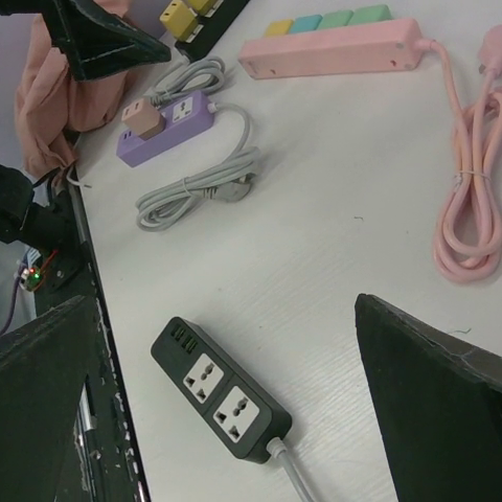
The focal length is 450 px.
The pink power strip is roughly 4.7 cm across.
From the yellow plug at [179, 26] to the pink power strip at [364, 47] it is 33.5 cm.
